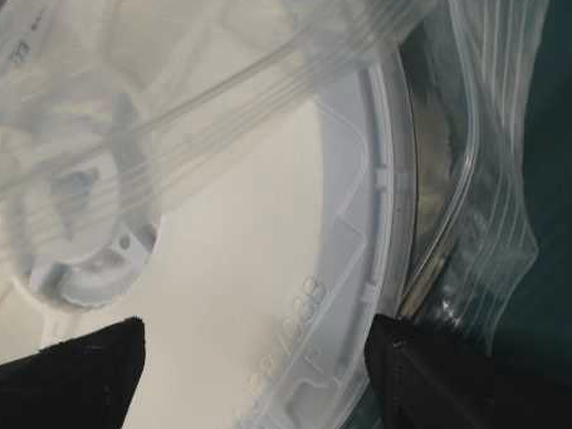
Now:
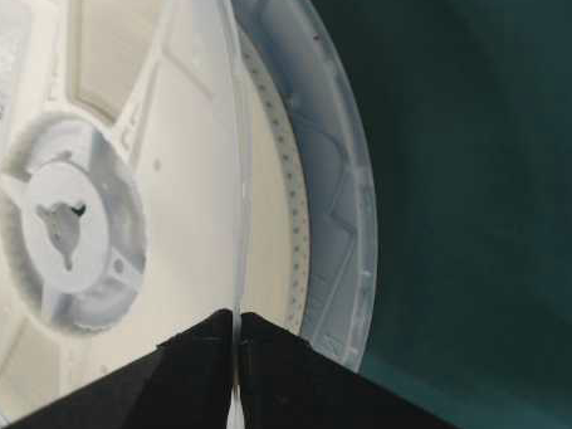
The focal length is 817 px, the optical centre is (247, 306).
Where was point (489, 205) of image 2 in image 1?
out of view
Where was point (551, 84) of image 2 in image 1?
out of view
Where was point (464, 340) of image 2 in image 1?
out of view
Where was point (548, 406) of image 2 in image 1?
out of view
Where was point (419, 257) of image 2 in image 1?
out of view
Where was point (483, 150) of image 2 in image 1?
out of view
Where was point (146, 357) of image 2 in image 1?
on the gripper
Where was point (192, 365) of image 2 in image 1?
on the gripper
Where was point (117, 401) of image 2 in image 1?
on the gripper
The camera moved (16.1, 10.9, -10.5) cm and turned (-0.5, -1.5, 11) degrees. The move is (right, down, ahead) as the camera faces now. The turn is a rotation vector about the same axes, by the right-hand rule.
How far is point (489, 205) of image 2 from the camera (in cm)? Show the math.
In image 1: out of view, so can't triangulate
Depth by eye ≈ 16.0 cm
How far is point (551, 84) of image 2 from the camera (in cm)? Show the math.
In image 1: out of view, so can't triangulate
Depth by eye ≈ 14.8 cm
